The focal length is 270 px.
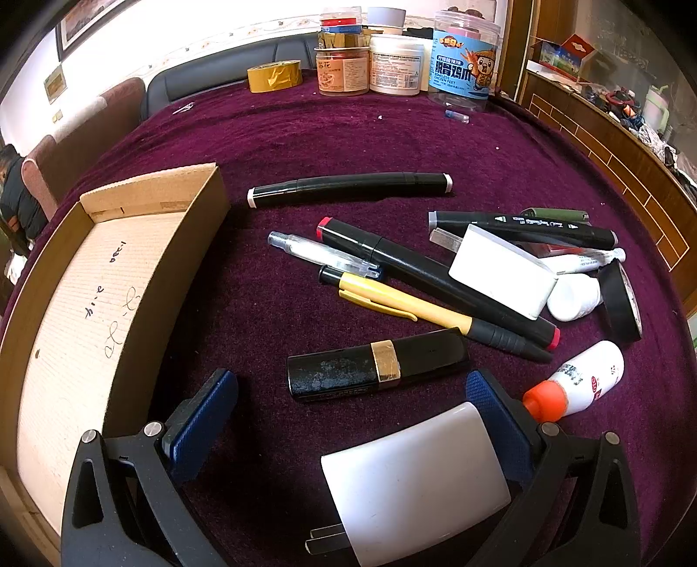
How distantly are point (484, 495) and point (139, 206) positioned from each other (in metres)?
0.275

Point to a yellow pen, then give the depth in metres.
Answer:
(410, 305), 0.121 metres

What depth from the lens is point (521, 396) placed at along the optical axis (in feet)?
0.335

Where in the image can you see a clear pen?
[323, 255]

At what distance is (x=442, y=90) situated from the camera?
29.5 cm

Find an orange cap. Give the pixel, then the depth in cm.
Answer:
(546, 402), 8.5 cm

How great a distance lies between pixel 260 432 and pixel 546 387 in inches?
4.95

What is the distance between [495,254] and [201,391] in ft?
0.432

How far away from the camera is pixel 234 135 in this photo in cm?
25.2

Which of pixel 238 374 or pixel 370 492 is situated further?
pixel 238 374

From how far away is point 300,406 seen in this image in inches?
4.08

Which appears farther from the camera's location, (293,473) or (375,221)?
(375,221)

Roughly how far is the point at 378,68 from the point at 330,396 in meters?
0.430

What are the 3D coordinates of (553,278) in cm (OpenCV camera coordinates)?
(8.9, -0.7, 9.1)

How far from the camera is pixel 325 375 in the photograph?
0.096m

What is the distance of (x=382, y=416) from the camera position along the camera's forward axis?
3.99 inches

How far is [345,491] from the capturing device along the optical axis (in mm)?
65

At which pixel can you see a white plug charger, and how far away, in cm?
(414, 476), 6.7 cm

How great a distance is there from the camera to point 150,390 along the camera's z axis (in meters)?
0.098

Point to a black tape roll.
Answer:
[619, 301]

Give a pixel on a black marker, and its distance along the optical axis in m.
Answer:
[349, 188], 0.167 m

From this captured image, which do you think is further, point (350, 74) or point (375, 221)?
point (350, 74)

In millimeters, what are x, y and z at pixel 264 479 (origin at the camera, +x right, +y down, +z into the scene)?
(-34, 75, 85)
